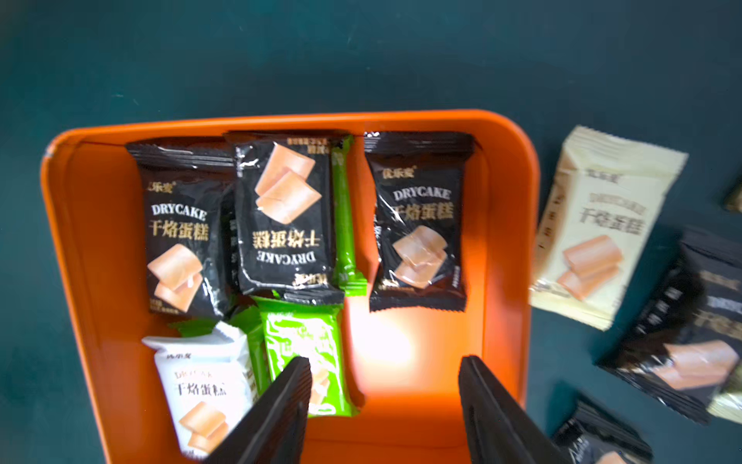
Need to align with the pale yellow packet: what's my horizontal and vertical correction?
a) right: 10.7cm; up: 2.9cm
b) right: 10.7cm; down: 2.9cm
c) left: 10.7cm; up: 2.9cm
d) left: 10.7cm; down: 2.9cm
a) right: 10.7cm; up: 2.9cm
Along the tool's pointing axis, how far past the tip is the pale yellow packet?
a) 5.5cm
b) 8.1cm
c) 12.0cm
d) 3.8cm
a) 5.5cm
